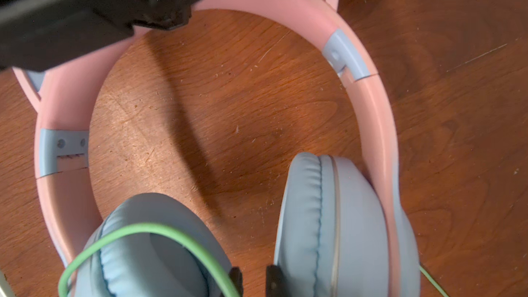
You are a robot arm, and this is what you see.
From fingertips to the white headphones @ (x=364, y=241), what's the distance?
5 cm
